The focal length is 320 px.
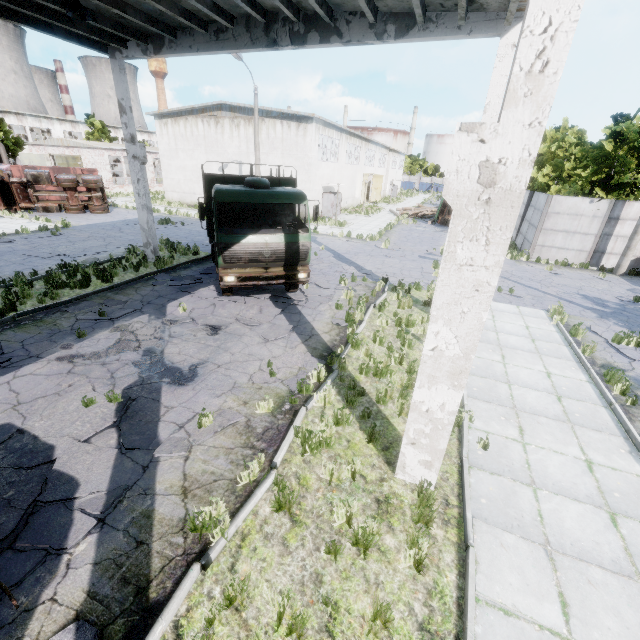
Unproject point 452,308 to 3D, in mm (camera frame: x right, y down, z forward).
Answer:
(1571, -136, 3793)

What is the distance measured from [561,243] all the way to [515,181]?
798 inches

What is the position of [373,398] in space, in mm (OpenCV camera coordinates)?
(1149, 1687, 6875)

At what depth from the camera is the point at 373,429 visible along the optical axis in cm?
559

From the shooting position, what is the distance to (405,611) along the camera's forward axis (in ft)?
11.7

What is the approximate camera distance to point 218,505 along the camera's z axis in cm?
427

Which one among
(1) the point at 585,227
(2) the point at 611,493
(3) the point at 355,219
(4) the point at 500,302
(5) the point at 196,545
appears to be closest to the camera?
(5) the point at 196,545

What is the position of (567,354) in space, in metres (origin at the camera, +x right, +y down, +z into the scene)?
(7.06, 0.98, 9.13)

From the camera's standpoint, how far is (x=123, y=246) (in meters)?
17.1

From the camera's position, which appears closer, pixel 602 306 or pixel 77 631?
pixel 77 631

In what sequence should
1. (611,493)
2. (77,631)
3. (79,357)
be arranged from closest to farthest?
(77,631)
(611,493)
(79,357)

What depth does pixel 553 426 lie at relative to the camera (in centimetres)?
641

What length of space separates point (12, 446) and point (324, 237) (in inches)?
774

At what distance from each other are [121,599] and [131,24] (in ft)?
48.3

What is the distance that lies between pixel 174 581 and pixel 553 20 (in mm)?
6629

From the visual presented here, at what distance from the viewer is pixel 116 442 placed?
5.44 metres

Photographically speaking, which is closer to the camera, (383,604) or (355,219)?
(383,604)

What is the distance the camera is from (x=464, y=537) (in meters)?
4.32

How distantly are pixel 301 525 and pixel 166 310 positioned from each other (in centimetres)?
813

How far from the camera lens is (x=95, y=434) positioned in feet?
18.3

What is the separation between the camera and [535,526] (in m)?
4.53

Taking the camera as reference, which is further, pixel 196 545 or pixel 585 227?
pixel 585 227

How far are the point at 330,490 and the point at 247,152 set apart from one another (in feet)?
98.6
